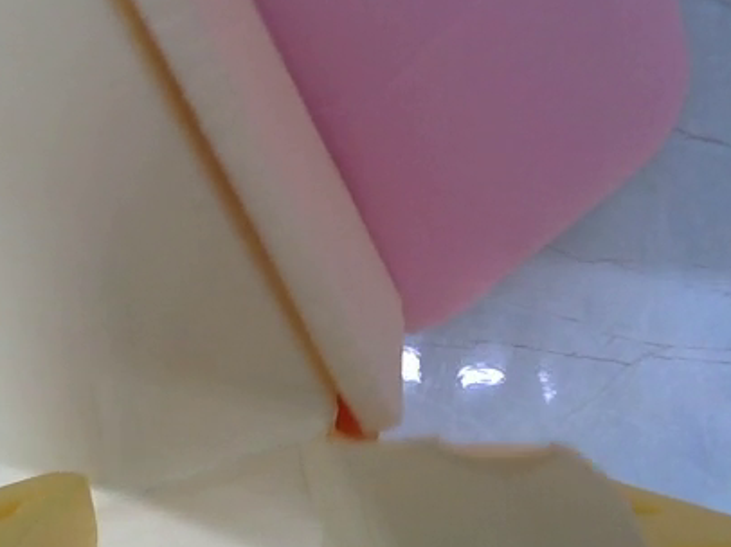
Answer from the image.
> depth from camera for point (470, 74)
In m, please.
approx. 0.118m
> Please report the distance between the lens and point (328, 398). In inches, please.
approx. 4.0in
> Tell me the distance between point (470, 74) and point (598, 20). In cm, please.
approx. 2.1cm
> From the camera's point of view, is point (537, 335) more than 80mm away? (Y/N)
Y
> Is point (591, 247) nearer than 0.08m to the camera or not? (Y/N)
N
